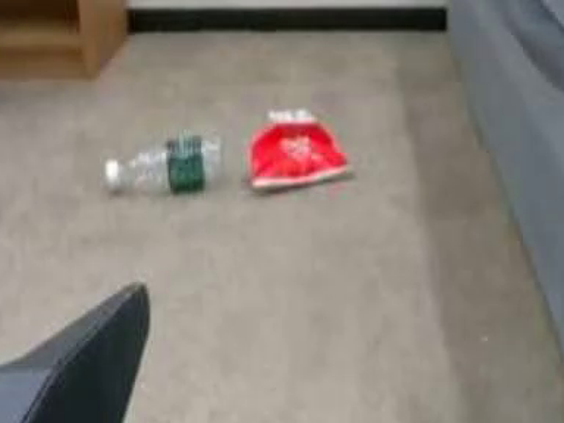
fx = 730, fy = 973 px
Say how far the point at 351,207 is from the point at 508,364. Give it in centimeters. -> around 36.9 cm
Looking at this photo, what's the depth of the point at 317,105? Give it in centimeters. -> around 145.2 cm
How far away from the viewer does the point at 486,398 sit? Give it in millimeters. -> around 738 mm
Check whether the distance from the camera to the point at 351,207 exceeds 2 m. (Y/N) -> N
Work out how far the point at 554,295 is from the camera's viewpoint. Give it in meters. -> around 0.794 m
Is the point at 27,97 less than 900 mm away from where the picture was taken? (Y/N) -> N
